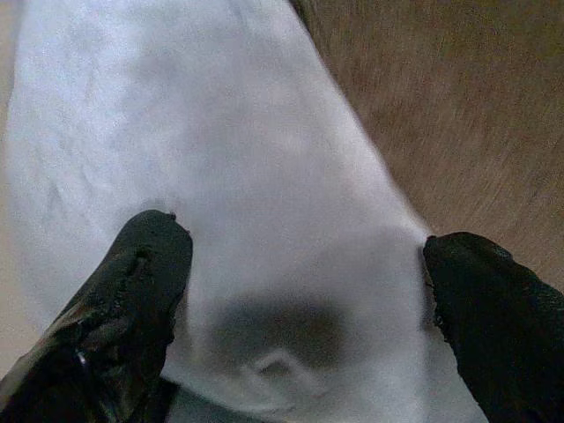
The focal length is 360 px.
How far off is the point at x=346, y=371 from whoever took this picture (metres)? Approx. 0.100 m.
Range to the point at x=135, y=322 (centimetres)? Approx. 6.6 cm.
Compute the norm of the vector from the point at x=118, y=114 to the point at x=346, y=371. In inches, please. Approx. 4.0 in.
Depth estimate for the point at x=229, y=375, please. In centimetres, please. Approx. 10.1 cm.
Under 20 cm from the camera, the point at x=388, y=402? Yes.
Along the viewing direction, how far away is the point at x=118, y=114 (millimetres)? Approx. 110 mm.
